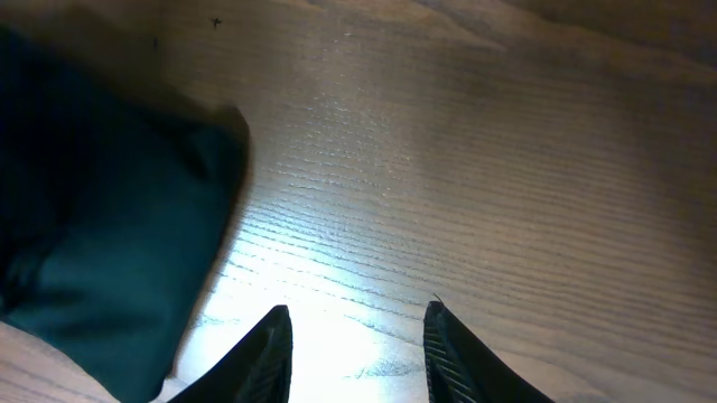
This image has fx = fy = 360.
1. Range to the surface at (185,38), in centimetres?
Depth: 20.6 centimetres.
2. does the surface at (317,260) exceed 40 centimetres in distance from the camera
No
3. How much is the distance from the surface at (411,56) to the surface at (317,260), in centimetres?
The distance is about 12.8 centimetres.
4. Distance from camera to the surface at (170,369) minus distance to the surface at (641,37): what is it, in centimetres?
The surface at (170,369) is farther by 3.8 centimetres.
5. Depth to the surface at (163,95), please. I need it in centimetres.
Around 21.1 centimetres.
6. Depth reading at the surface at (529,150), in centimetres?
Estimated at 20.1 centimetres.
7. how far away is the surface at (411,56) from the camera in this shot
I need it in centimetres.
It's 20.0 centimetres away.
